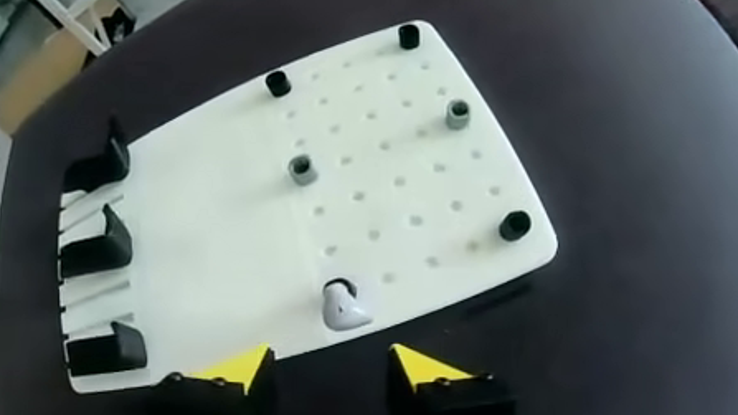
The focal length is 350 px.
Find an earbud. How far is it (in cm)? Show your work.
Position in the image: (342, 308)
Endpoints: (328, 282), (353, 329)
Span in pixels = √((353 - 328)² + (329 - 282)²) = 53 px
Actual span ≈ 1.9 cm
Depth = focal length · actual span / span in pixels = 350 · 1.9 / 53 = 12.5 cm
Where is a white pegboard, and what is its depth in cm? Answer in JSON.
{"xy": [378, 171], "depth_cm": 16.5}
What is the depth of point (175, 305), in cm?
16.6
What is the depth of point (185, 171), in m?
0.189
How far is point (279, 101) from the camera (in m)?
0.190
